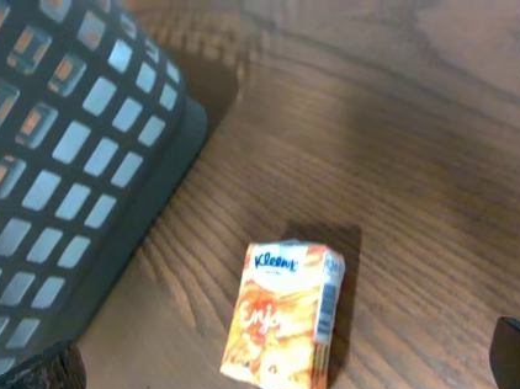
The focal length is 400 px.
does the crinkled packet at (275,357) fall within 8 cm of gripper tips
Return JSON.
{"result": false}
